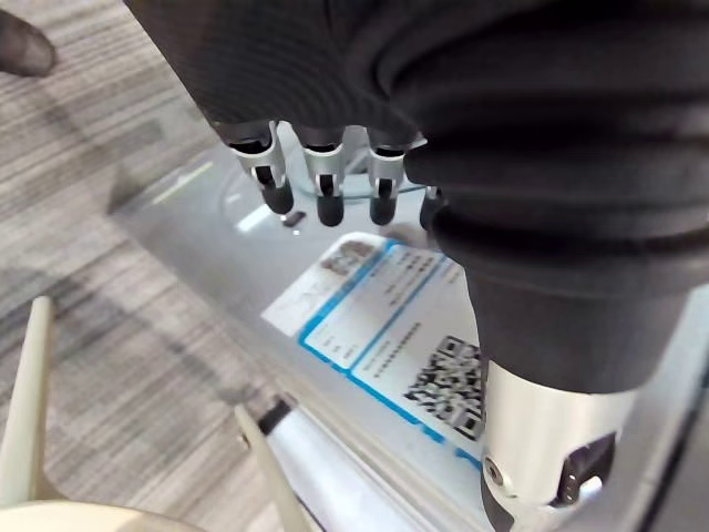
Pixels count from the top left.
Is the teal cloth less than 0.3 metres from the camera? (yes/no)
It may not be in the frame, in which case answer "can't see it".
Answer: can't see it
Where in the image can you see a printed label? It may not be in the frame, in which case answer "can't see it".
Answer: 388,334
